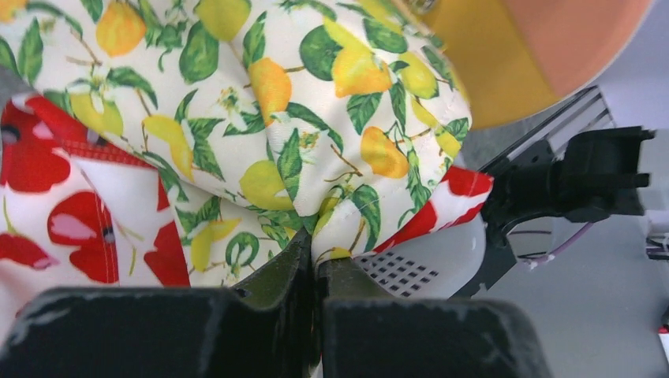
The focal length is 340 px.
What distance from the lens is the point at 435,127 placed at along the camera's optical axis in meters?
0.127

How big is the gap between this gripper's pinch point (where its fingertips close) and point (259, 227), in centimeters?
3.0

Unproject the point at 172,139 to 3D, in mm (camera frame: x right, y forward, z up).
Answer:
(-65, 136, 21)

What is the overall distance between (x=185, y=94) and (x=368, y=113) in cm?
7.3

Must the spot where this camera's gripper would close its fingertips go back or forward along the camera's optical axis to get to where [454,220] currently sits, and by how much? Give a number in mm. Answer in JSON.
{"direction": "forward", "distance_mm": 116}

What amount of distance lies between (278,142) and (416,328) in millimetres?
92

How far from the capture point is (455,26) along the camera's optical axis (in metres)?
0.244

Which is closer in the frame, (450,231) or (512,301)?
(450,231)

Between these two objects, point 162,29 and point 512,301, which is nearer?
point 162,29

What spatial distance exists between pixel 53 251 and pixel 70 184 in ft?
0.135

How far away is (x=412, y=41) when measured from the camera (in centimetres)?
13.6

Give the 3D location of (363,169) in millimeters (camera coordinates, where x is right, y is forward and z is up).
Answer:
(10, 114, 7)

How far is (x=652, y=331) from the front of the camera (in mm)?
567

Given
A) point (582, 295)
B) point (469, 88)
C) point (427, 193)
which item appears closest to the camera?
point (427, 193)

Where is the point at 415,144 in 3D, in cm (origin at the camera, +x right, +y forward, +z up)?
(2.9, 12.1, 1.7)

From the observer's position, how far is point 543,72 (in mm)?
222

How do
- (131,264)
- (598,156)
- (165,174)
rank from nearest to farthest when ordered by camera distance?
(165,174) < (131,264) < (598,156)

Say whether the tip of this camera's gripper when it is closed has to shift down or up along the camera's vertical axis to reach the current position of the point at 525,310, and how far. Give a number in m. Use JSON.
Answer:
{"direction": "down", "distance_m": 0.138}

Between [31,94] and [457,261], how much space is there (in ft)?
0.918

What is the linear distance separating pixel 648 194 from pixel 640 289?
0.390m

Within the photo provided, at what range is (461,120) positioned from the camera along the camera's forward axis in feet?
0.437

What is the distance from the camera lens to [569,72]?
0.211 m

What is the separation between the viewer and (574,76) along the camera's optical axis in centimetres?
21.1

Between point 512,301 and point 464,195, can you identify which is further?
point 512,301

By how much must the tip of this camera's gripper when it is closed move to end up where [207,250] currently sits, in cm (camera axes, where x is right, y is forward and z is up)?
(-5.6, 1.8, -1.2)

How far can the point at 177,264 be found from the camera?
17.4cm

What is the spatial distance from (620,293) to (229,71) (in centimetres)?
67.6
